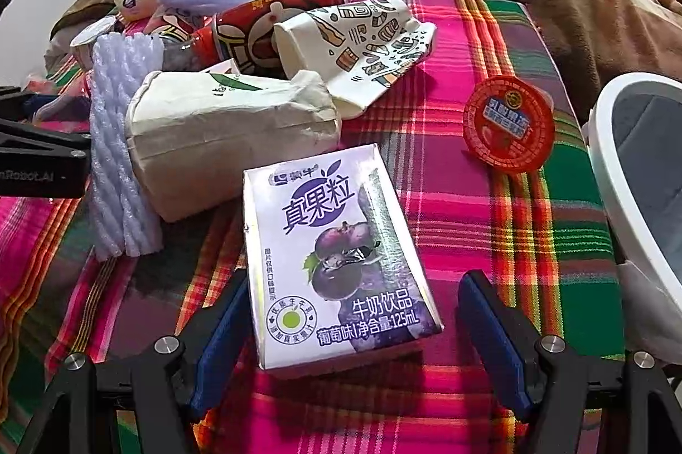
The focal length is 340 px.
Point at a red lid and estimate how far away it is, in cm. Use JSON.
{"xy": [507, 117], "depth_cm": 14.0}
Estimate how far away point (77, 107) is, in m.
0.190
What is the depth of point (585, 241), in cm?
12.9
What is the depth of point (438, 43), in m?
0.224
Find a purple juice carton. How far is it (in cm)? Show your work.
Position in the image: (340, 293)
Edge pixels: (249, 278), (413, 244)
Size in the image = sqrt((413 - 249)**2 + (278 - 244)**2) = 167 px
Actual size ~ 4.9 cm
Depth = focal length * actual size / size in the image = 340 * 4.9 / 167 = 10.0 cm
